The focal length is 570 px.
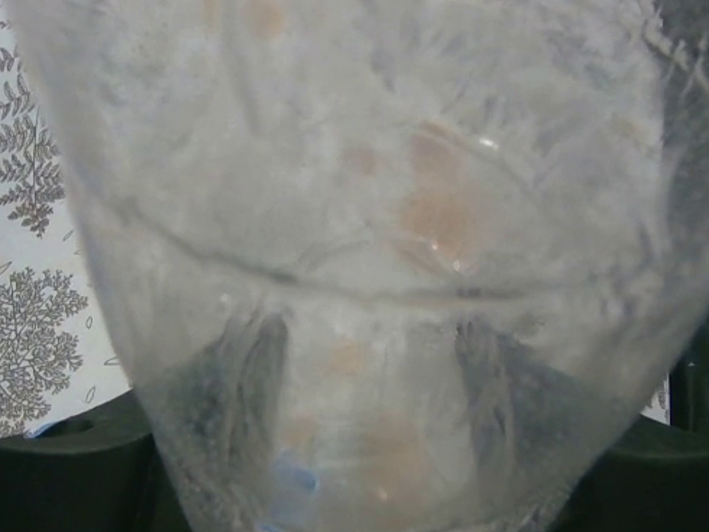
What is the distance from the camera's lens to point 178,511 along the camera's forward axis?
0.252 ft

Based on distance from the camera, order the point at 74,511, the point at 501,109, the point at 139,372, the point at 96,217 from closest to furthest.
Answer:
1. the point at 74,511
2. the point at 139,372
3. the point at 96,217
4. the point at 501,109

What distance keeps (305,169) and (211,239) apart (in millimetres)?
57

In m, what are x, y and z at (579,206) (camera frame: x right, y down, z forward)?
(0.116, -0.031, 0.285)

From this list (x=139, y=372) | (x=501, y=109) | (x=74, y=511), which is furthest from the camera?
(x=501, y=109)

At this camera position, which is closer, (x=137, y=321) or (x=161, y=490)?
(x=161, y=490)

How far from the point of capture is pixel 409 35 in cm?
30.9

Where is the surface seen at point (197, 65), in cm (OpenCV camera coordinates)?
(-8.2, -10.4, 29.6)

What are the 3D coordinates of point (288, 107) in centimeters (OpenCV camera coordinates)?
(-3.4, -8.2, 29.2)

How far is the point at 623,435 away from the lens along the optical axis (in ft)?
0.228

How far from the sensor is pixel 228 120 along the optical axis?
0.942ft

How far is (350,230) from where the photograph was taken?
0.267 m

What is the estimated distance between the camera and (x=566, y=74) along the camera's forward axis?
0.307 meters

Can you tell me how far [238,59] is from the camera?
0.298m

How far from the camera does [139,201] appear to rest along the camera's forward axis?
27.0 cm

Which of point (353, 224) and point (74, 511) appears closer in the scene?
point (74, 511)

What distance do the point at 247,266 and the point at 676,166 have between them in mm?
226

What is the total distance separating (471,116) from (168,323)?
7.23 inches

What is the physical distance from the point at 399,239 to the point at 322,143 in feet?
0.212

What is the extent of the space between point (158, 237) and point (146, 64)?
0.323 ft

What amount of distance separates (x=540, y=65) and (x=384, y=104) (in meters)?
0.092

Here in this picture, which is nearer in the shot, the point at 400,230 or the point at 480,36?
the point at 400,230

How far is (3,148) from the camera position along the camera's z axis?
0.297m
